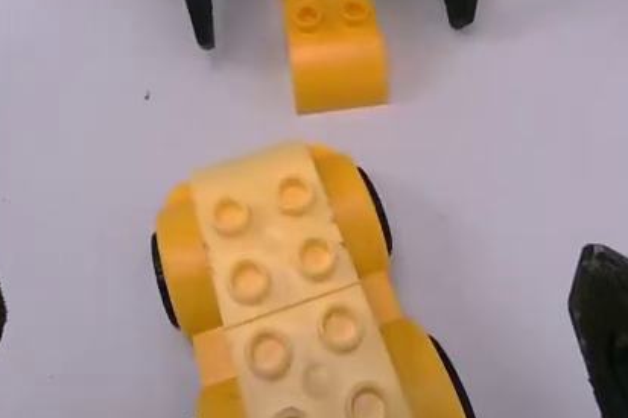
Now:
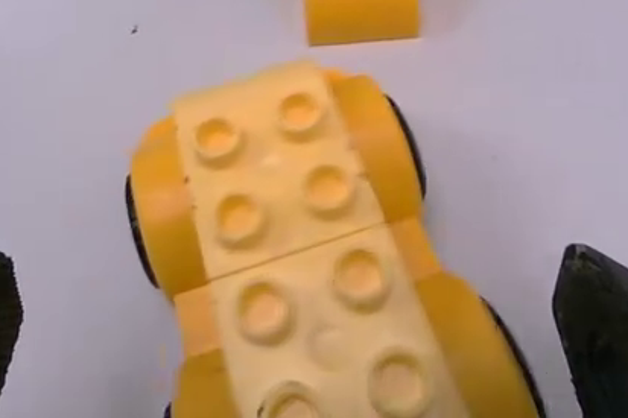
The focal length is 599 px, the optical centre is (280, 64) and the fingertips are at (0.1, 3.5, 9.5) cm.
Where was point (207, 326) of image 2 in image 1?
[222, 361]
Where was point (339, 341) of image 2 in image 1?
[325, 376]
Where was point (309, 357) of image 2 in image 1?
[303, 389]
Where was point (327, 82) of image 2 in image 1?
[313, 162]
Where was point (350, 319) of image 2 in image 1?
[333, 359]
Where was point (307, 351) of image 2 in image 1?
[301, 384]
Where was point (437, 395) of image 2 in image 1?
[395, 417]
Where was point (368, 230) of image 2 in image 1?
[346, 288]
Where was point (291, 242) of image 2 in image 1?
[288, 299]
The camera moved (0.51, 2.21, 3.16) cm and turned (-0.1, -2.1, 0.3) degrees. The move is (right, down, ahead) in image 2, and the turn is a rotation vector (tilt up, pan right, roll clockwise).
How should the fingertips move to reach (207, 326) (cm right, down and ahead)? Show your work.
In image 1: (222, 361)
Lens distortion: small
With the camera's turn undone = (222, 361) rotated by (0.1, 2.1, -0.3) degrees = (246, 359)
Disparity in x = 246 - 207 = 39 px
Pixels from centre = 246 - 280 = -34 px
Depth = (focal length * move right - pixels from centre * move ahead) / disparity = (599 * 0.51 - (-34) * 3.16) / 39 = (305.49 - (-107.44)) / 39 = 412.93 / 39 = 10.6 cm
Right of the camera = (x - centre x) * depth / focal length = (207 - 280) * 10.6 / 599 = -1.3 cm
Down from the camera = (y - centre y) * depth / focal length = (326 - 64) * 10.6 / 599 = 4.6 cm
Offset = (right, down, depth) - fingertips = (-1.3, 4.6, 10.6) - (0.1, 3.5, 9.5) = (-1.4, 1.1, 1.1) cm
Between the fingers? maybe
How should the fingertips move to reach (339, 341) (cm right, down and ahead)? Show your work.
In image 1: (325, 376)
Lens distortion: small
With the camera's turn undone = (325, 376) rotated by (0.1, 2.1, -0.3) degrees = (349, 375)
Disparity in y = 375 - 341 = 34 px
Pixels from centre = 375 - 64 = 311 px
Depth = (focal length * move down - pixels from centre * move ahead) / disparity = (599 * 2.21 - 311 * 3.16) / 34 = (1323.79 - 982.76) / 34 = 341.03 / 34 = 10.0 cm
Right of the camera = (x - centre x) * depth / focal length = (339 - 280) * 10.0 / 599 = 1.0 cm
Down from the camera = (y - centre y) * depth / focal length = (341 - 64) * 10.0 / 599 = 4.6 cm
Offset = (right, down, depth) - fingertips = (1.0, 4.6, 10.0) - (0.1, 3.5, 9.5) = (0.9, 1.1, 0.5) cm
Between the fingers? maybe
